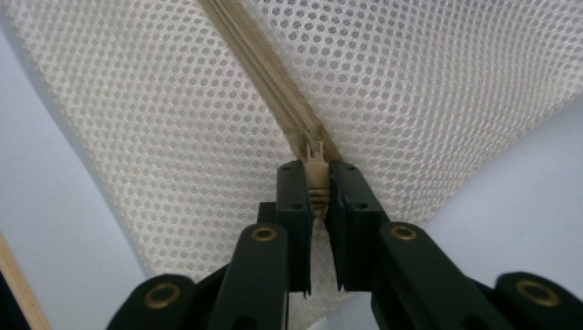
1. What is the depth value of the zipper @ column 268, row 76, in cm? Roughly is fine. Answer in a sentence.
It's about 11 cm away.
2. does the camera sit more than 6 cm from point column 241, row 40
Yes.
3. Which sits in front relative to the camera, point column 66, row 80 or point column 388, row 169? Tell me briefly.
Point column 388, row 169, by the look of it.
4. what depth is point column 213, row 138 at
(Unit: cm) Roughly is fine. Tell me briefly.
Maybe 11 cm.
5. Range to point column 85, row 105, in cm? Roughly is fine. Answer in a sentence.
It's roughly 14 cm from the lens.
